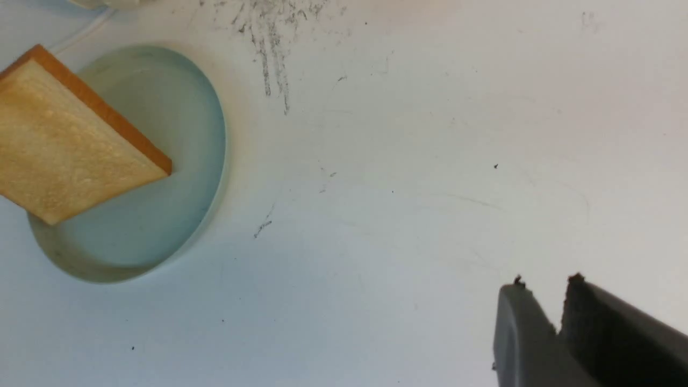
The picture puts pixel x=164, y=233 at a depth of 14.3 in.
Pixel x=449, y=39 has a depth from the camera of 13.0 in.
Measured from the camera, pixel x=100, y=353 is 14.4 in away.
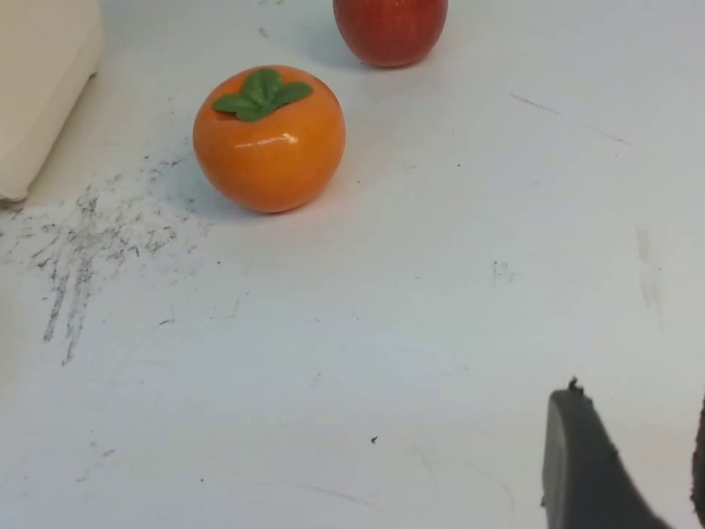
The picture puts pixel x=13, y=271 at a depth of 14.9 in.
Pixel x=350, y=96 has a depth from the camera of 18.4 in.
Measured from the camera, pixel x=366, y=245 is 13.6 in away.
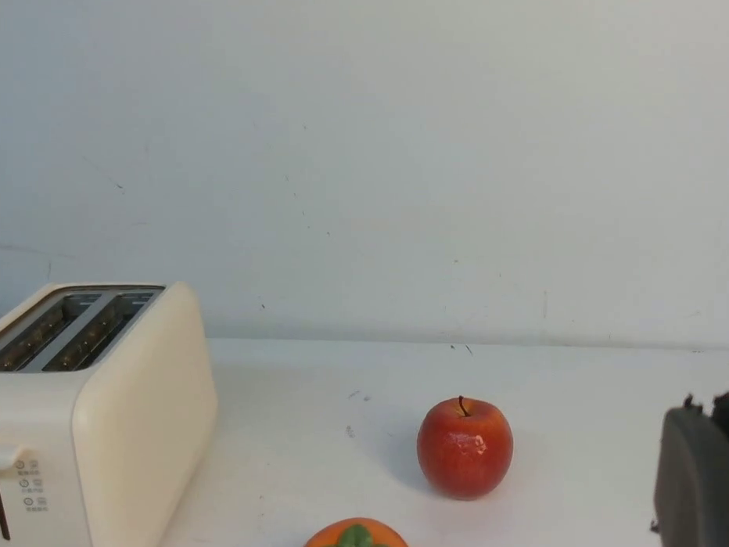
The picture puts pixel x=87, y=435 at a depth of 17.1 in.
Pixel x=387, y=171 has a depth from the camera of 30.8 in.
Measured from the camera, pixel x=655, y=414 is 26.8 in away.
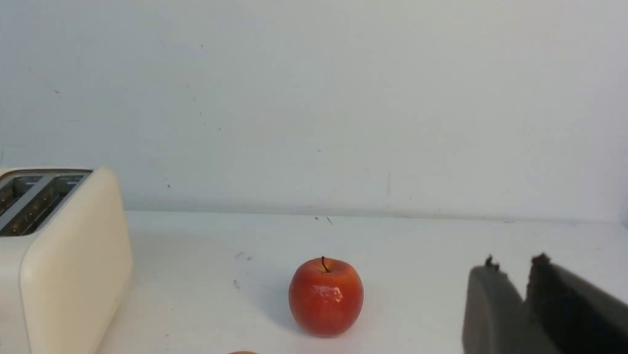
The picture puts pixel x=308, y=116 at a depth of 31.4 in.
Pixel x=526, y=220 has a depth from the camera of 33.4 in.
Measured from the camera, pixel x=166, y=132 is 32.1 in away.
